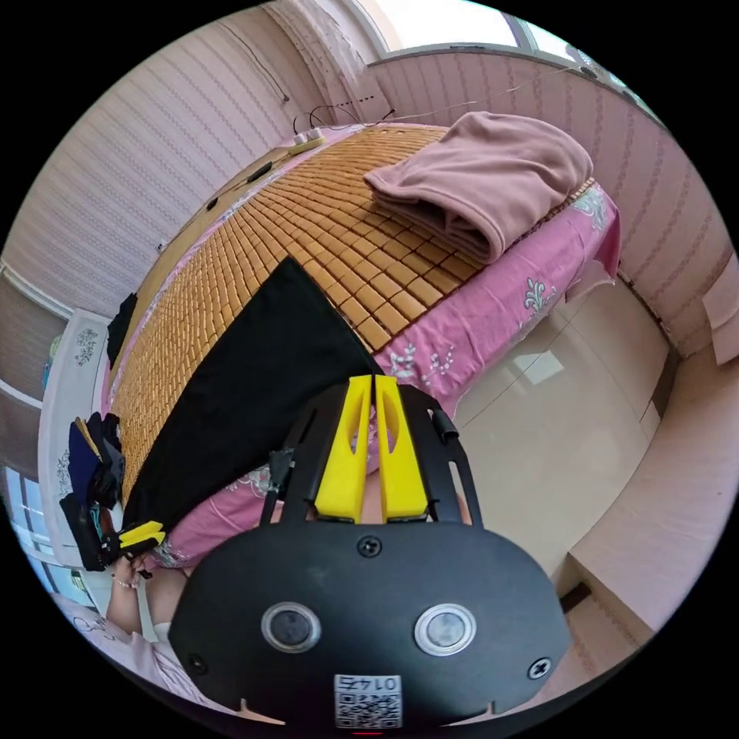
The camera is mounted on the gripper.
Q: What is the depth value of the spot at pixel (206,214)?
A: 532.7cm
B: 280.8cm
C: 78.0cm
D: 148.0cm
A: C
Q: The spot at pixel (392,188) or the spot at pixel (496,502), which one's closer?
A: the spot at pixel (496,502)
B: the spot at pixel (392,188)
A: B
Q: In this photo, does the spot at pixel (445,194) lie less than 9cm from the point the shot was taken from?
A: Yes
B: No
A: B
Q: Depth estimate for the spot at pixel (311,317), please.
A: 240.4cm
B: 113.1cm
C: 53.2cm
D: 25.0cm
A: D
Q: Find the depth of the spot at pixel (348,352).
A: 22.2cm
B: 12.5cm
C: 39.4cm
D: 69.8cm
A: A
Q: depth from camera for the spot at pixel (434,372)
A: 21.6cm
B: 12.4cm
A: A
